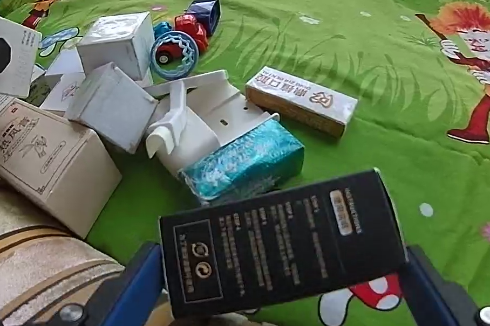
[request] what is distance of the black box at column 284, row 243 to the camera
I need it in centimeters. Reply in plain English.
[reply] The camera sees the black box at column 284, row 243 at a depth of 10.5 cm.
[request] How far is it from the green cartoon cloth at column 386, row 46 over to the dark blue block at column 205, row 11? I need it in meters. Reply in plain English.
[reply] Measured in 3D, the distance from the green cartoon cloth at column 386, row 46 to the dark blue block at column 205, row 11 is 0.187 m.
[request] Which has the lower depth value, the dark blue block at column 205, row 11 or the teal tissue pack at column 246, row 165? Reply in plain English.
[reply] Between the dark blue block at column 205, row 11 and the teal tissue pack at column 246, row 165, the lens is nearest to the teal tissue pack.
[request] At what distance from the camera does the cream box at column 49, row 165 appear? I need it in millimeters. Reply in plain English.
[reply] From the viewpoint of this photo, the cream box at column 49, row 165 is 150 mm away.
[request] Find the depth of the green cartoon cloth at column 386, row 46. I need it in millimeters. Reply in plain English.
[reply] Seen from the camera, the green cartoon cloth at column 386, row 46 lies at a depth of 321 mm.
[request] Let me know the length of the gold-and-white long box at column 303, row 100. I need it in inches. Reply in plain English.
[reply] A ruler laid along the gold-and-white long box at column 303, row 100 would read about 3.2 in.
